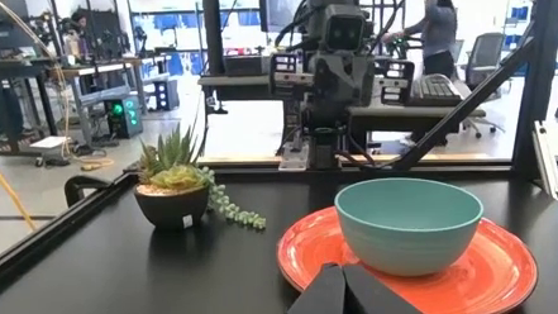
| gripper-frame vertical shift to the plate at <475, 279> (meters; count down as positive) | 0.150 |
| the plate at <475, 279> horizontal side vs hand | right |
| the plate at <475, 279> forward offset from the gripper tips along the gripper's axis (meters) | 0.274 |
